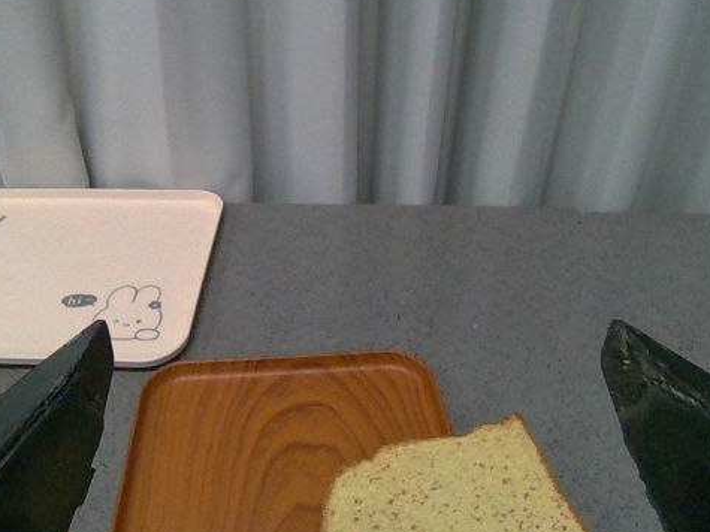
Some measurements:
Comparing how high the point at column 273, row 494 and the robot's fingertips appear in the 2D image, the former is lower.
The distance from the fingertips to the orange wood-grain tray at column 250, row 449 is 33.7 cm.
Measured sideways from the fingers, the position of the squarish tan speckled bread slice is 8.4 cm to the right.
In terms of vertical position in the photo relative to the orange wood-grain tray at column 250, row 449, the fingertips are further up.
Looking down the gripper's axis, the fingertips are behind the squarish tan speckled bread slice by 13.8 cm.
